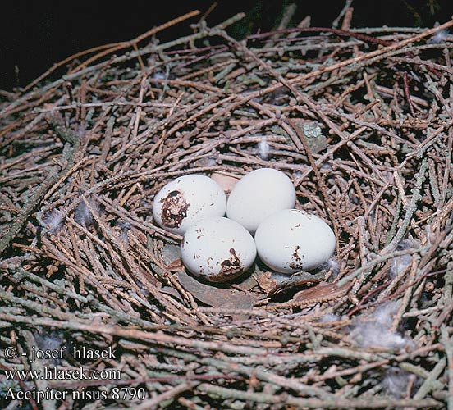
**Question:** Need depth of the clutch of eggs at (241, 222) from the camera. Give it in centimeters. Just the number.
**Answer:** 38.9

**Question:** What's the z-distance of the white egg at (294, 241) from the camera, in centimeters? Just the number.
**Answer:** 36.4

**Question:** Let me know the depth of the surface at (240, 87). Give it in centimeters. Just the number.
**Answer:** 43.0

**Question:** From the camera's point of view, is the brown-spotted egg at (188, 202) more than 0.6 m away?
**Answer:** no

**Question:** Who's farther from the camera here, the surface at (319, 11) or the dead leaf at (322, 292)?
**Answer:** surface at (319, 11)

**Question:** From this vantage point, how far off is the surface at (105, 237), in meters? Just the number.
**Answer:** 0.373

